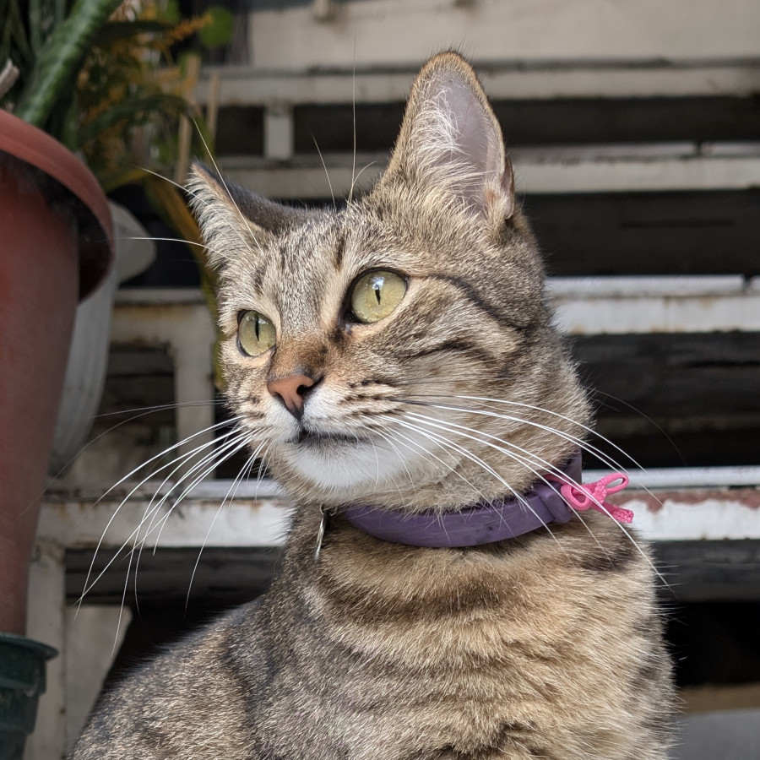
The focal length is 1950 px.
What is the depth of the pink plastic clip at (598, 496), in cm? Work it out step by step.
Opposite edges: (560, 486), (626, 486)
Real span ≈ 2.4 cm
Span in pixels = 626 - 560 = 66 px
Depth = focal length × real span / span in pixels = 1950 × 2.4 / 66 = 70.9 cm
